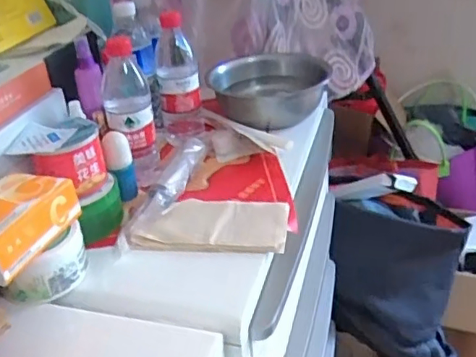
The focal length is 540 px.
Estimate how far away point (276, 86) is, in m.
0.880
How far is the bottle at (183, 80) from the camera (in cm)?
82.6
